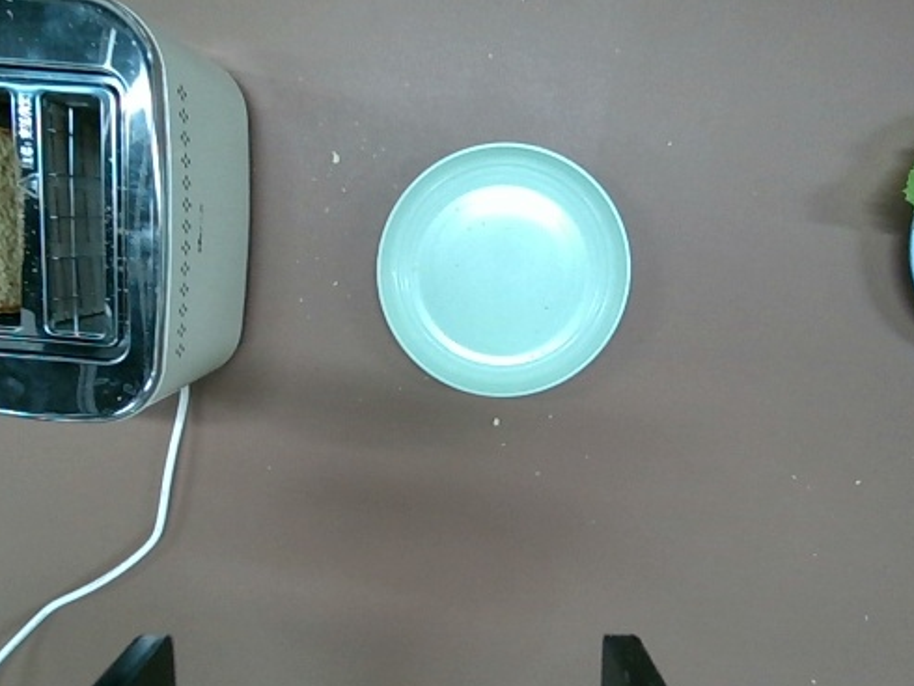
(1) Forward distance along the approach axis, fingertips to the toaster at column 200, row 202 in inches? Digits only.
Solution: 12.6
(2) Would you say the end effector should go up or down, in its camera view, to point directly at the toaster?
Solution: up
